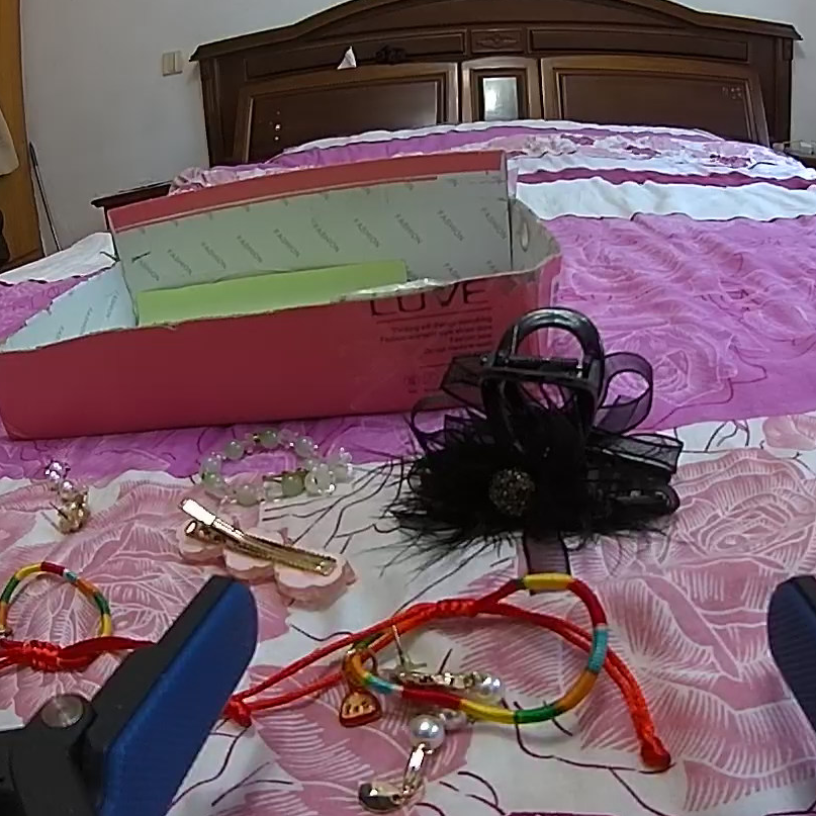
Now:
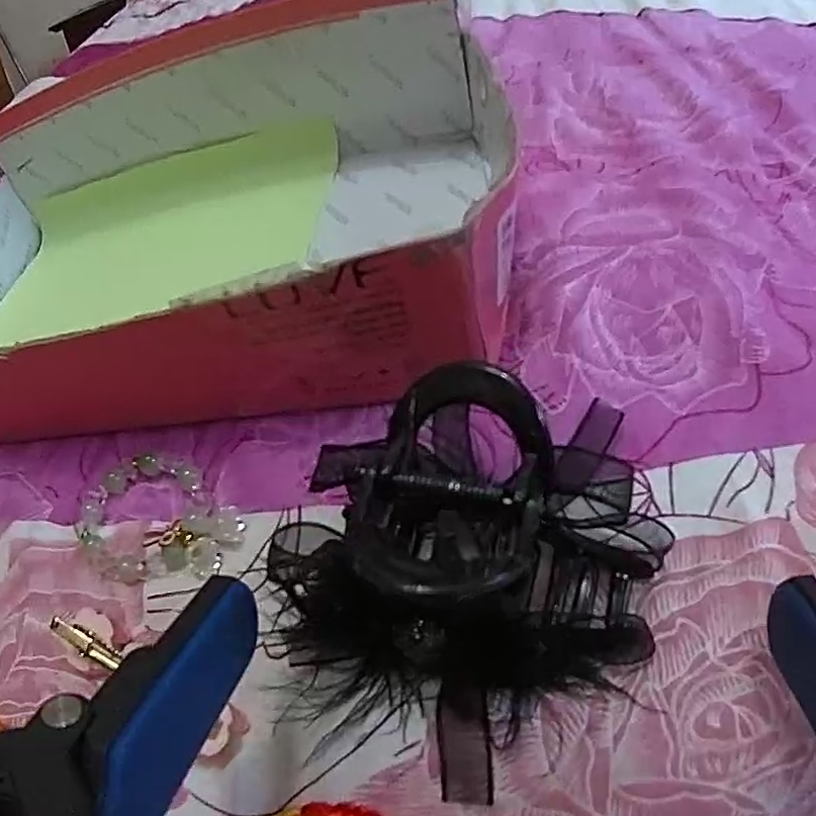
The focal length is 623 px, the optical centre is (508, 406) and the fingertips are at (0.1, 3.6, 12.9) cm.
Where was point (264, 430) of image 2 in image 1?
[368, 422]
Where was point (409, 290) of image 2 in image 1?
[496, 310]
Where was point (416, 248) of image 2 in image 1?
[503, 279]
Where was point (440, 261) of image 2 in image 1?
[518, 290]
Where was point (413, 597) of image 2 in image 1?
[512, 450]
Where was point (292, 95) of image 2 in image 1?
[377, 236]
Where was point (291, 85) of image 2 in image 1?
[377, 228]
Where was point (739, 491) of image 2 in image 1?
[725, 439]
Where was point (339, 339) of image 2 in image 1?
[443, 343]
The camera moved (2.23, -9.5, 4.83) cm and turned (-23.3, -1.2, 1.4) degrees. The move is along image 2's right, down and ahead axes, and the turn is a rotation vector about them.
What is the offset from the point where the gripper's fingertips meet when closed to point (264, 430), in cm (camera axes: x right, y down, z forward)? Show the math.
Same point in image 1: (368, 422)
Lens distortion: small
Without the rotation = (368, 422) rotated by (23.3, 1.2, -1.4) degrees = (369, 161)
Disparity in y = 161 - 430 = -269 px
Pixels from centre = 161 - 406 = -245 px
Depth = (focal length * move down - pixels from centre * move ahead) / disparity = (623 * (-9.5) - (-245) * 4.83) / (-269) = (-5918.5 - (-1183.35)) / (-269) = -4735.15 / (-269) = 17.6 cm
Right of the camera: about -7.3 cm
Down from the camera: about 0.7 cm
From the fingertips = (right, down, depth) - fingertips = (-7.3, 0.7, 17.6) - (0.1, 3.6, 12.9) = (-7.4, -2.9, 4.7) cm
Would the fingertips close on that exact spot? no
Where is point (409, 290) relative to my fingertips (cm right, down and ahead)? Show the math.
Same point in image 1: (496, 310)
Lens distortion: small
Without the rotation = (496, 310) rotated by (23.3, 1.2, -1.4) degrees = (502, 16)
Disparity in y = 16 - 290 = -274 px
Pixels from centre = 16 - 406 = -390 px
Depth = (focal length * move down - pixels from centre * move ahead) / disparity = (623 * (-9.5) - (-390) * 4.83) / (-274) = (-5918.5 - (-1883.7)) / (-274) = -4034.8 / (-274) = 14.7 cm
Right of the camera = (x - centre x) * depth / focal length = (409 - 508) * 14.7 / 623 = -2.3 cm
Down from the camera = (y - centre y) * depth / focal length = (290 - 406) * 14.7 / 623 = -2.7 cm
From the fingertips = (right, down, depth) - fingertips = (-2.3, -2.7, 14.7) - (0.1, 3.6, 12.9) = (-2.4, -6.3, 1.8) cm
Would the fingertips close on that exact spot? no
